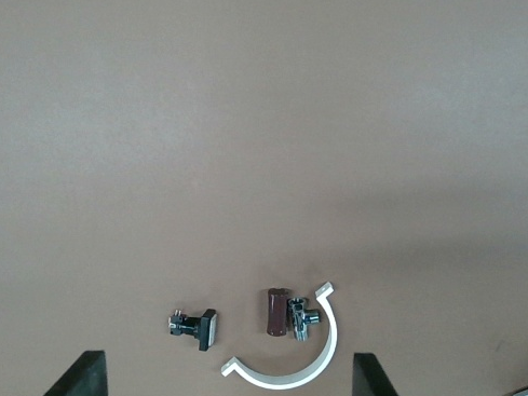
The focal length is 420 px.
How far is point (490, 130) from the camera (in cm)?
56.0
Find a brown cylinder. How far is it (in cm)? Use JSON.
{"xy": [278, 297], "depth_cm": 56.9}
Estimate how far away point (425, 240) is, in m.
0.583
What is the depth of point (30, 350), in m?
0.605
